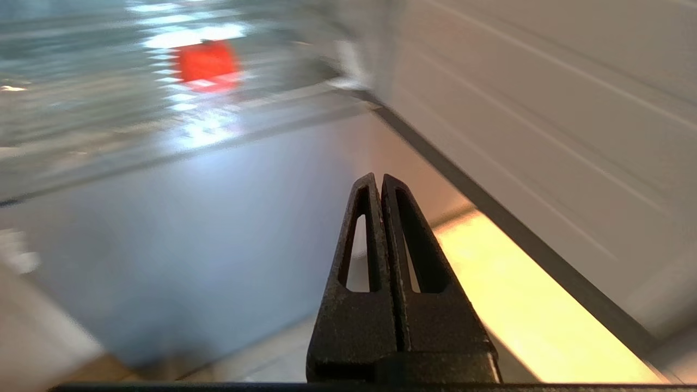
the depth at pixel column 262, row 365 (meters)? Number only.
1.052
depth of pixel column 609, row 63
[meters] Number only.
0.229
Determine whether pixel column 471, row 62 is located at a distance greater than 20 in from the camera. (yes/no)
No
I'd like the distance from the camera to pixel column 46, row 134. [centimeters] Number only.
46.7
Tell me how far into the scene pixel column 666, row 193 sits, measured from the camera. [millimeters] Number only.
223
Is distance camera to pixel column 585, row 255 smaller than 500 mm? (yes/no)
Yes
